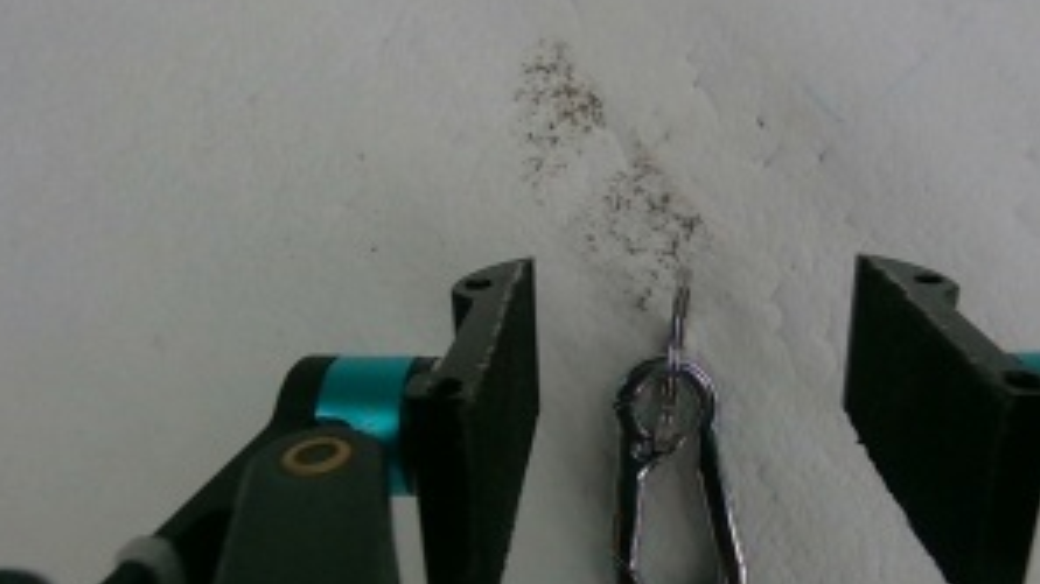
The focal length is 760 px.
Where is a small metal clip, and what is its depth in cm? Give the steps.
Position in the image: (649, 442)
Opposite edges: (621, 458), (719, 458)
Apparent size = 719 - 621 = 98 px
True size ~ 1.7 cm
Depth = focal length * true size / apparent size = 760 * 1.7 / 98 = 13.2 cm
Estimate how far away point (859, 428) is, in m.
0.104
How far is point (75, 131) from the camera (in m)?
0.147
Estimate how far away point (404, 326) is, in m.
0.141
